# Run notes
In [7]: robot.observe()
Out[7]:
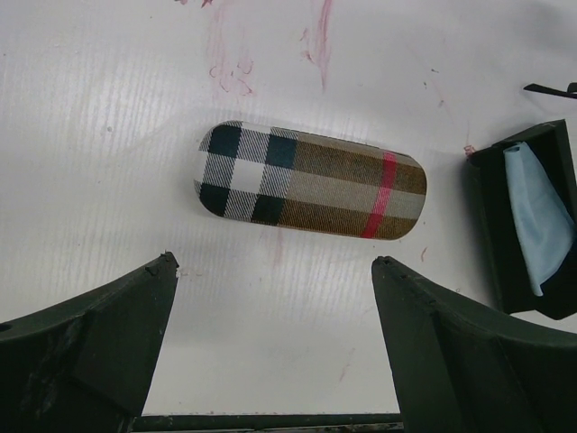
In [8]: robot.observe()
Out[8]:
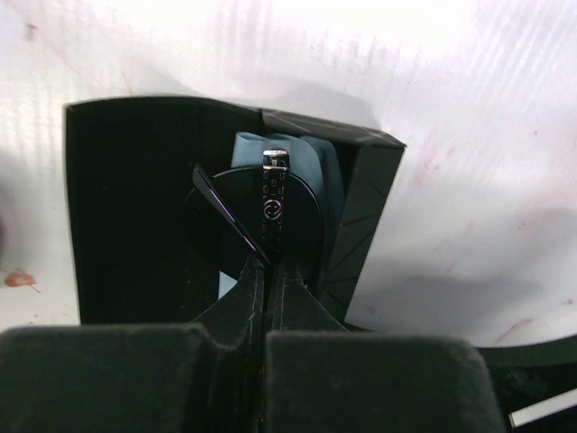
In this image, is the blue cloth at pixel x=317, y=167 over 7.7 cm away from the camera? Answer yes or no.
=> yes
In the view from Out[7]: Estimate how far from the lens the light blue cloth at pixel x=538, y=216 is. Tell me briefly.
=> 30.8 cm or so.
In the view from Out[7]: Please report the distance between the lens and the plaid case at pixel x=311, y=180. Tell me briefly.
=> Close to 21.5 cm.
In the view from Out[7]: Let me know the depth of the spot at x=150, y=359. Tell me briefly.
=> Looks like 12.1 cm.
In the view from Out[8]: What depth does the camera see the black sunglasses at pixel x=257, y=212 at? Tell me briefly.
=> About 13.6 cm.
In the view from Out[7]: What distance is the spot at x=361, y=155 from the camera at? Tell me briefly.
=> Roughly 22.3 cm.
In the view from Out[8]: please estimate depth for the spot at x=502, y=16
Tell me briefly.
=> 12.8 cm from the camera.
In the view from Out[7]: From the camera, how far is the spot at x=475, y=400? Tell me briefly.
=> 7.0 cm or so.
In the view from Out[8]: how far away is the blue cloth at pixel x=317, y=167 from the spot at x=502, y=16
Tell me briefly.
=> Roughly 8.7 cm.
